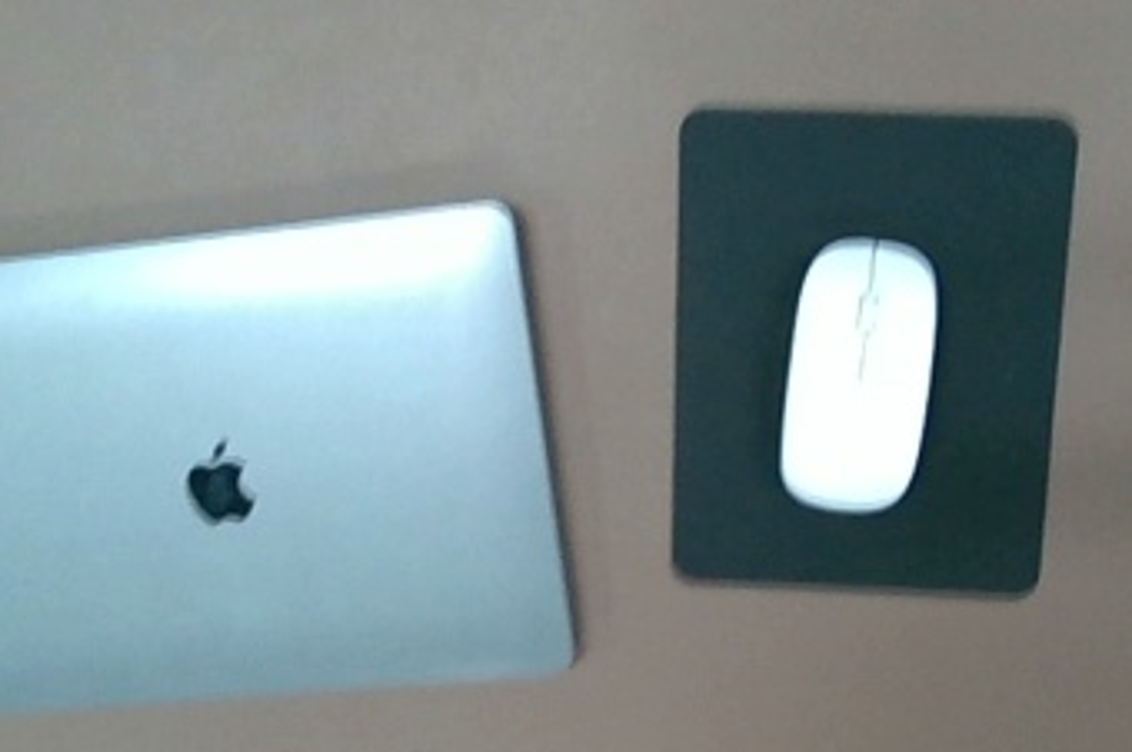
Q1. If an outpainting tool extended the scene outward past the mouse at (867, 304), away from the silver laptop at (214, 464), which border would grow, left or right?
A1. right

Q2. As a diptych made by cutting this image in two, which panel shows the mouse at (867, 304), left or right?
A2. right

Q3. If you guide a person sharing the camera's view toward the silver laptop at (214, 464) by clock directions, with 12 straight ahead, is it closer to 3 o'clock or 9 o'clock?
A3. 9 o'clock

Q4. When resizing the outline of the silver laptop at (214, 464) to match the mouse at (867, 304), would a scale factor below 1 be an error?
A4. no

